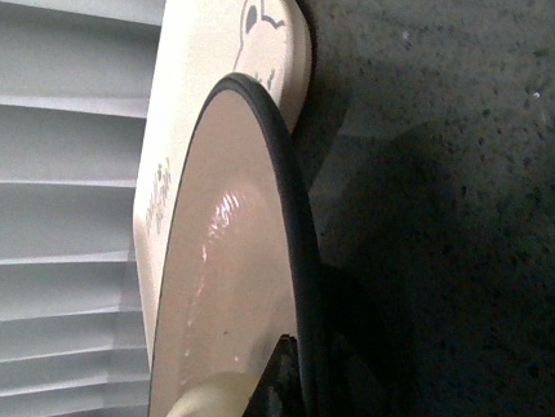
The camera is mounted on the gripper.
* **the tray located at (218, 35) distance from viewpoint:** 33.1cm
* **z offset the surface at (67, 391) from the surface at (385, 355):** 87.2cm
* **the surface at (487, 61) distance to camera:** 13.1cm
